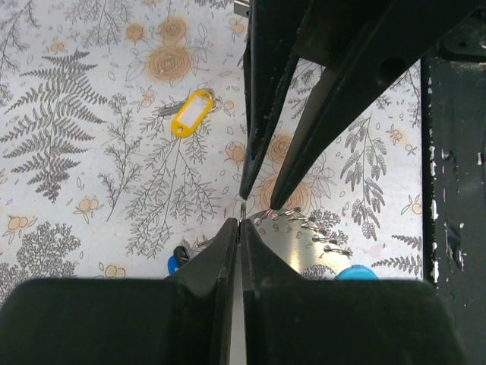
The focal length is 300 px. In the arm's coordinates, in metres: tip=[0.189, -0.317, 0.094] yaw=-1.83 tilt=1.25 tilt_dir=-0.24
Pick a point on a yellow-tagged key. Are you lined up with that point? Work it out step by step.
Yellow-tagged key: at (200, 103)
Going straight down, the gripper lands at: (245, 249)
Error right in the picture ~ -0.040 m
Error up in the picture ~ 0.126 m
Picture right, in the arm's axes = (cos(yaw), sin(yaw)) = (cos(-1.83), sin(-1.83)) = (-0.256, -0.967)
Picture up, in the arm's axes = (-sin(yaw), cos(yaw)) = (0.967, -0.256)
Move = error right * picture right + error up * picture up = -0.040 * (-0.256, -0.967) + 0.126 * (0.967, -0.256) = (0.132, 0.006) m
Target = tip + move = (0.189, -0.317) + (0.132, 0.006) = (0.321, -0.311) m
Distance to move = sqrt(0.132**2 + 0.006**2) = 0.132 m
Lined up (within 0.02 m)? 0.132 >= 0.02, so no
